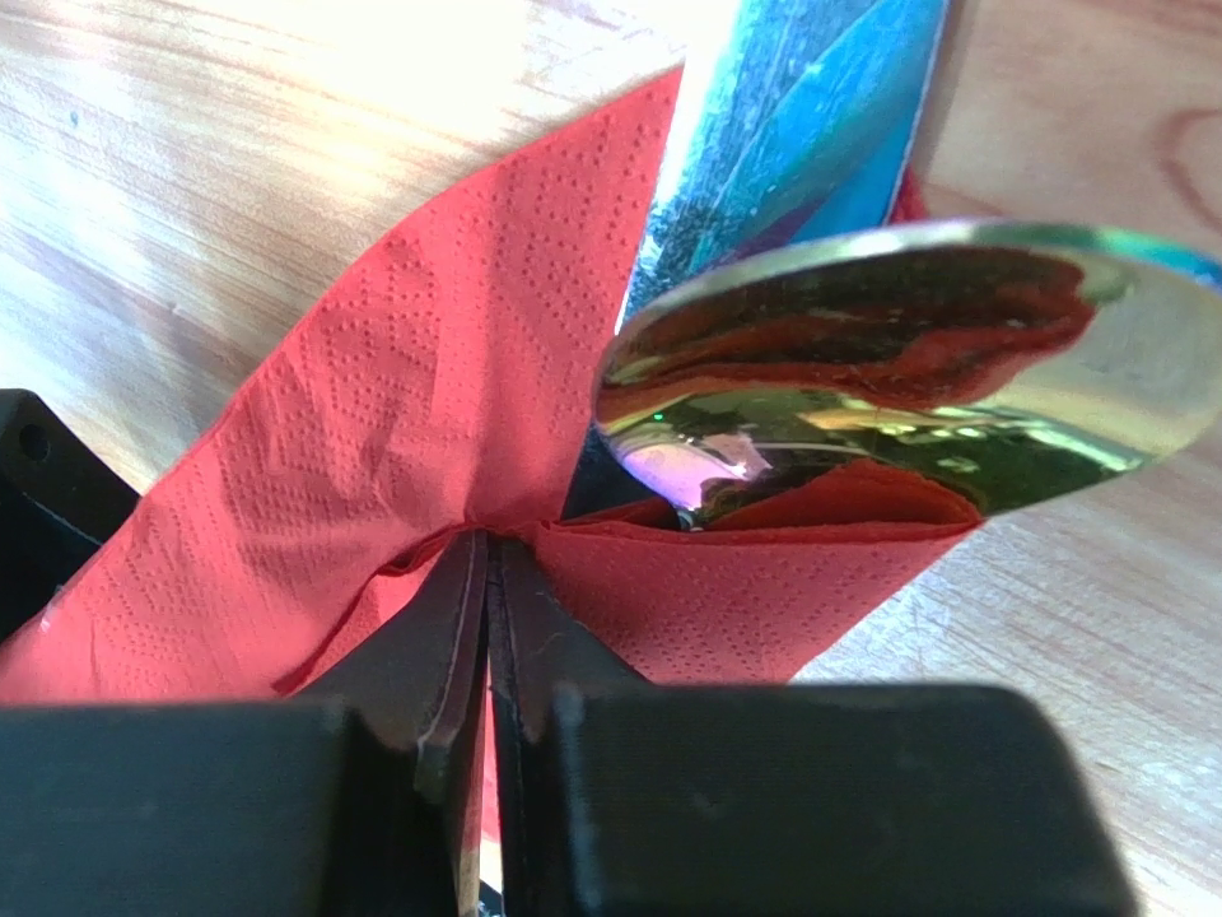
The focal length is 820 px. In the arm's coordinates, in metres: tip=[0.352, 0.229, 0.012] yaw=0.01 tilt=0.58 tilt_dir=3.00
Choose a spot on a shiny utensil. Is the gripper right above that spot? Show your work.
Shiny utensil: pixel (1006, 358)
Spot straight below the gripper: (500, 539)
Error right in the image ≈ 0.059 m
Error up in the image ≈ 0.072 m
Image right, in the arm's axes = (cos(yaw), sin(yaw)) = (cos(0.01), sin(0.01)) = (1.000, 0.010)
Image up, in the arm's axes = (-sin(yaw), cos(yaw)) = (-0.010, 1.000)
Move = error right × image right + error up × image up = 0.059 × (1.000, 0.010) + 0.072 × (-0.010, 1.000) = (0.058, 0.073) m
Target = tip + move = (0.352, 0.229) + (0.058, 0.073) = (0.410, 0.302) m
Length of the move = √(0.058² + 0.073²) = 0.093 m
Lined up (within 0.02 m)? 0.093 ≥ 0.02, so no
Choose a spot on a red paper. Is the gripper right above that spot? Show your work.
Red paper: pixel (395, 437)
Spot straight below the gripper: (500, 539)
Error right in the image ≈ -0.008 m
Error up in the image ≈ 0.035 m
Image right, in the arm's axes = (cos(yaw), sin(yaw)) = (cos(0.01), sin(0.01)) = (1.000, 0.010)
Image up, in the arm's axes = (-sin(yaw), cos(yaw)) = (-0.010, 1.000)
Move = error right × image right + error up × image up = -0.008 × (1.000, 0.010) + 0.035 × (-0.010, 1.000) = (-0.008, 0.035) m
Target = tip + move = (0.352, 0.229) + (-0.008, 0.035) = (0.344, 0.264) m
Length of the move = √((-0.008)² + 0.035²) = 0.036 m
Lined up (within 0.02 m)? 0.036 ≥ 0.02, so no
